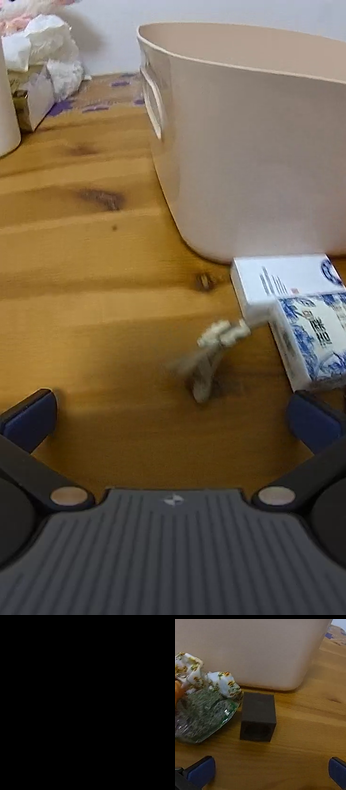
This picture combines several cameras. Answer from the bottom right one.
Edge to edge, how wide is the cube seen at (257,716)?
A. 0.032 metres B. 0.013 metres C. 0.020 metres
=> A. 0.032 metres
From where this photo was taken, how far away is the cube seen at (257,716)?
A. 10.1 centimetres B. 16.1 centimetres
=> B. 16.1 centimetres
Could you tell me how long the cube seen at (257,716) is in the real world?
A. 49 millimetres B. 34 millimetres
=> A. 49 millimetres
